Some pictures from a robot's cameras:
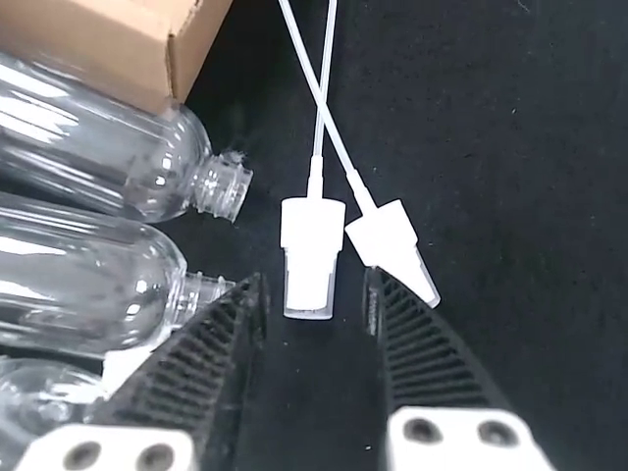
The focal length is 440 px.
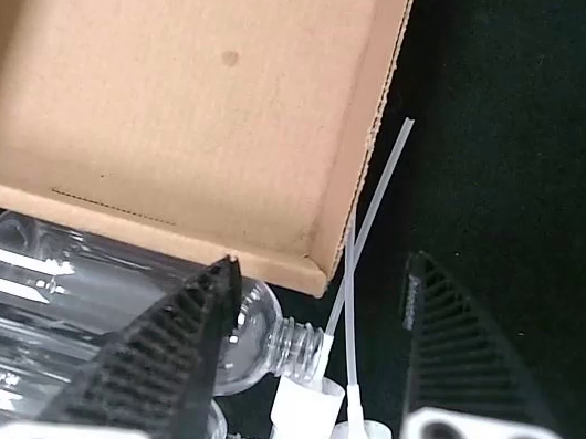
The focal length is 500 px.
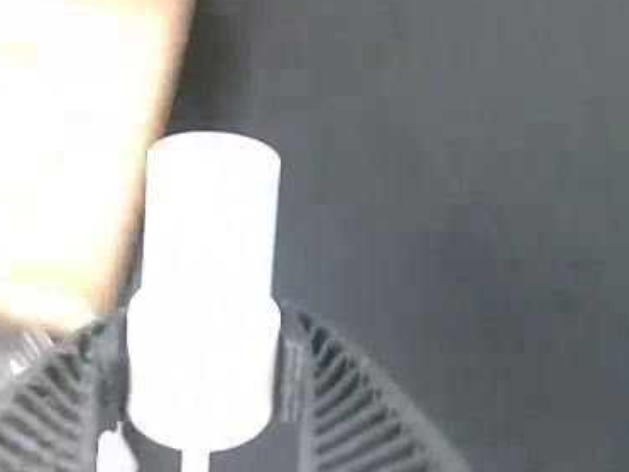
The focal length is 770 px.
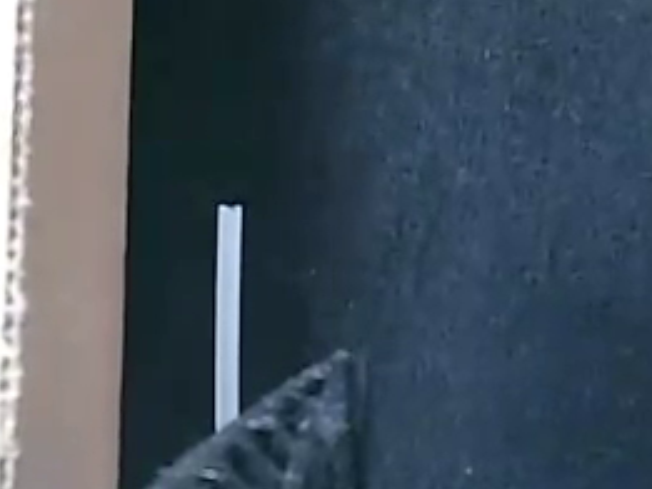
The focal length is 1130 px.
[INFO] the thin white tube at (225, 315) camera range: 17.8 cm
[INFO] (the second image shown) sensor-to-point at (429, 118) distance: 19.7 cm
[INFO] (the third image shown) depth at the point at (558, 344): 32.4 cm
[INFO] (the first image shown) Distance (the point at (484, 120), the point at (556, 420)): 13.2 cm
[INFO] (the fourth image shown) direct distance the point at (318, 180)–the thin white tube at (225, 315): 2.6 cm
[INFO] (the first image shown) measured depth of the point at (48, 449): 7.2 cm
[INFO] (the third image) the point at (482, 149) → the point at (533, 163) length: 2.3 cm
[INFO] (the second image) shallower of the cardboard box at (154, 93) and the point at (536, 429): The point at (536, 429)
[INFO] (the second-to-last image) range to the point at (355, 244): 31.1 cm
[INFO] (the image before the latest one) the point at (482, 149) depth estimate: 33.4 cm
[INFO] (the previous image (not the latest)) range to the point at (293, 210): 30.8 cm
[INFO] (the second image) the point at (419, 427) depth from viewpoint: 8.0 cm
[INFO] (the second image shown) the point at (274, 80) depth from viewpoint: 19.5 cm
